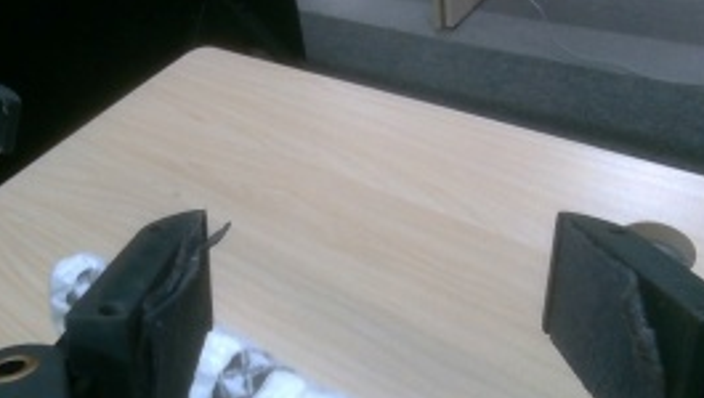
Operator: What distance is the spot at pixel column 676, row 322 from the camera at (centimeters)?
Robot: 7.2 centimeters.
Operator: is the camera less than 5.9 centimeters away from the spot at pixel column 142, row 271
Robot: No.
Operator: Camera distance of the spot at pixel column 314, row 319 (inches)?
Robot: 15.3 inches.
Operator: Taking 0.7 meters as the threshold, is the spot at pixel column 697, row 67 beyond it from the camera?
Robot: Yes.
